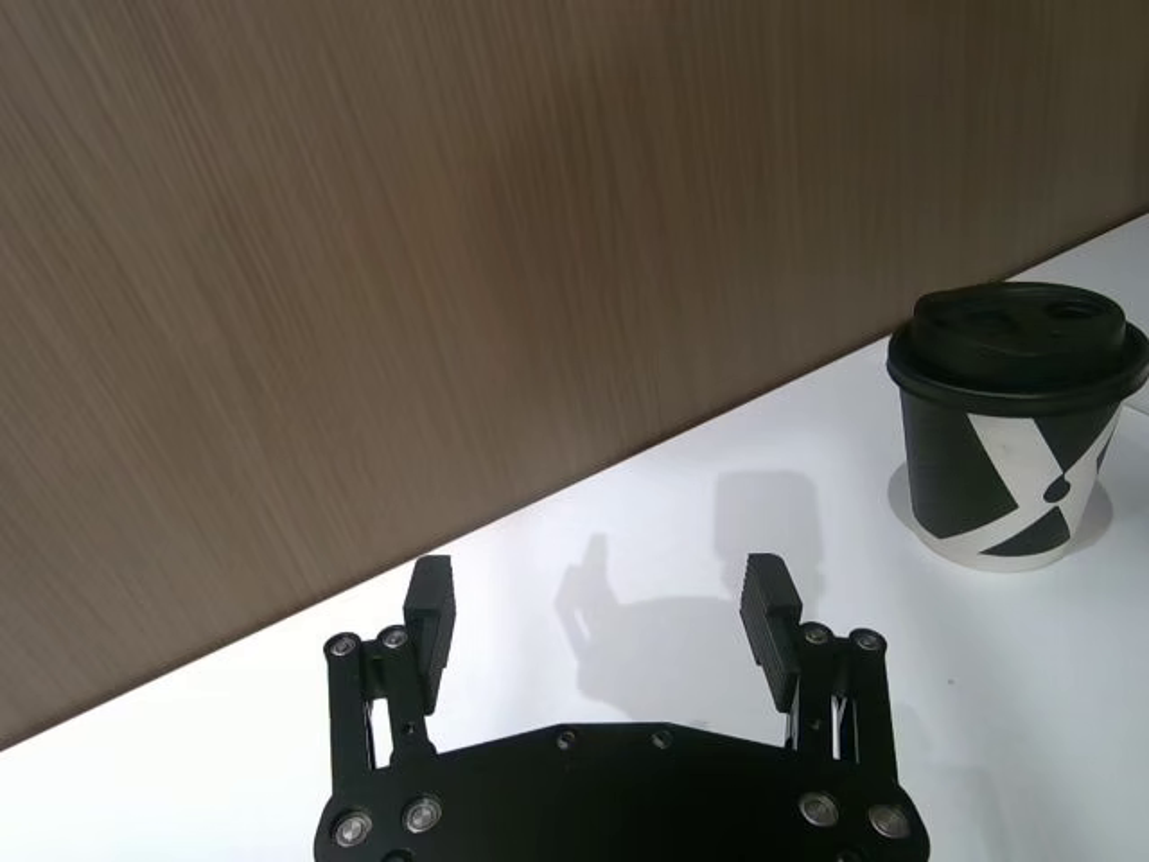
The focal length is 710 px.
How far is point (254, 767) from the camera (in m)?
0.29
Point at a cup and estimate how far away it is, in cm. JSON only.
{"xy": [1015, 372], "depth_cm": 24.8}
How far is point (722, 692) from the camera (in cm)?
27.4
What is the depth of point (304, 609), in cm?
38.6
